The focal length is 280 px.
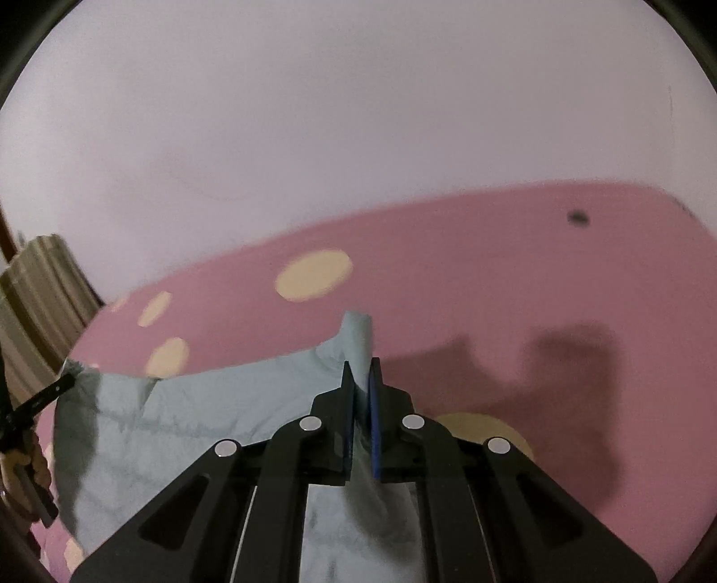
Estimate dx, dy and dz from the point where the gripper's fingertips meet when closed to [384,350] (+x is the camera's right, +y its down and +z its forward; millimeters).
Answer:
(21, 9, 109)

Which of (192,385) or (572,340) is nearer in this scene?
(572,340)

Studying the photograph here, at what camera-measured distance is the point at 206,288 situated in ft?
1.425

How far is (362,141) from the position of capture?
1.360 ft

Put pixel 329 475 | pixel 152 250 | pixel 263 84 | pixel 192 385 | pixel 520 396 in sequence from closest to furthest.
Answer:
pixel 329 475 → pixel 520 396 → pixel 192 385 → pixel 263 84 → pixel 152 250

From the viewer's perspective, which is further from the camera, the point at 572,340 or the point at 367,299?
the point at 367,299

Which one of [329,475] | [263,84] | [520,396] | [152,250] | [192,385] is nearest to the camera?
[329,475]

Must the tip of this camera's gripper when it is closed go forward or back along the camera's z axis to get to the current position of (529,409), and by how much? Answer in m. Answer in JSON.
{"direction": "forward", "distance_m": 0.029}

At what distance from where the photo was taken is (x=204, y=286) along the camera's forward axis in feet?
1.457

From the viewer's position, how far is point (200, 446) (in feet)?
0.677

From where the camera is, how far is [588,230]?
10.26 inches

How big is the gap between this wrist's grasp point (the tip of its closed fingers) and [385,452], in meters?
0.060

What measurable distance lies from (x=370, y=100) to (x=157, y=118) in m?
0.462

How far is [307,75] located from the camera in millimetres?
343

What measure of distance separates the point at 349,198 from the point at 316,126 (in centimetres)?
14.8

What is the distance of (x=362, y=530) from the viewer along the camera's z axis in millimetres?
131

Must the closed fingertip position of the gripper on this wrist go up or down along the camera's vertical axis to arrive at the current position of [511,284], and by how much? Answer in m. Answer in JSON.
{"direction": "up", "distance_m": 0.050}

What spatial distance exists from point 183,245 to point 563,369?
753 millimetres

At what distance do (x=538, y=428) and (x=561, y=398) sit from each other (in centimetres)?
3.0

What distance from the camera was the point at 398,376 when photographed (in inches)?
8.49

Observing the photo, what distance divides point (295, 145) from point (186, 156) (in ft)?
0.836

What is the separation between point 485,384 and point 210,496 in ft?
0.631

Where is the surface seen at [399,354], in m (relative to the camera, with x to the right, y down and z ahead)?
(0.035, 0.048, 0.230)

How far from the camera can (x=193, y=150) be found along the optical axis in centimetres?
43.4

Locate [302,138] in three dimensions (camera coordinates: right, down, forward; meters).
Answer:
(-0.099, -0.279, 0.418)

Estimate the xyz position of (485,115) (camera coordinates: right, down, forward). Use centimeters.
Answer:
(21.4, -30.9, 35.4)
